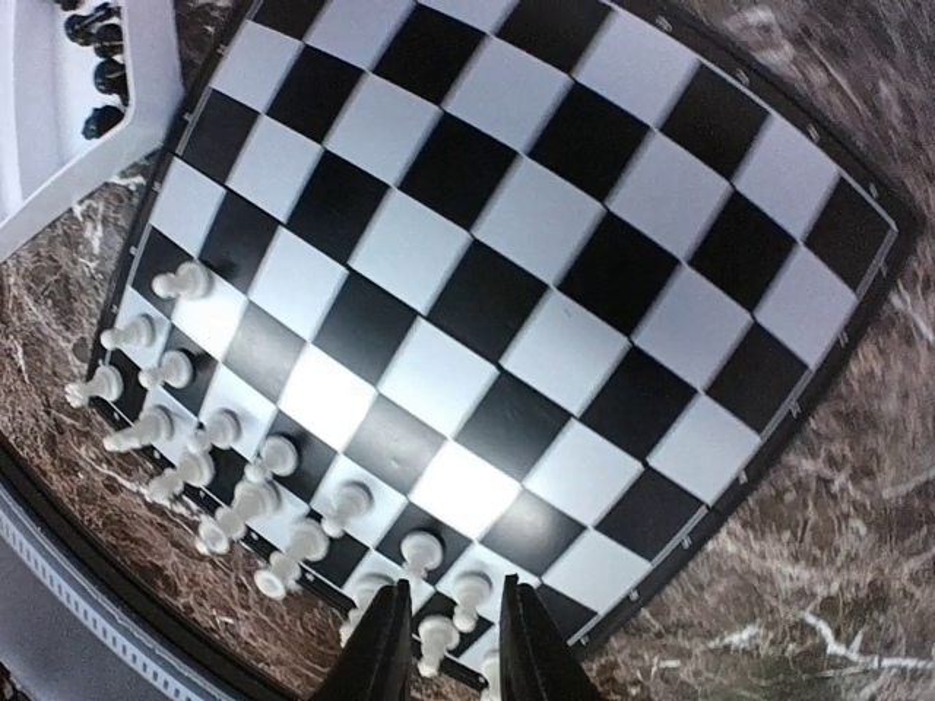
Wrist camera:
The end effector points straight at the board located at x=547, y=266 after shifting three centimetres to the right and four centimetres up.
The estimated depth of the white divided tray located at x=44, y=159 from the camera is twenty-one centimetres.
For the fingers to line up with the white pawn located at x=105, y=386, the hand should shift seventeen centimetres to the left.
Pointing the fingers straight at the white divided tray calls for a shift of twenty-four centimetres to the left and ten centimetres up.
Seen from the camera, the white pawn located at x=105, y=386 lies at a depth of twenty centimetres.
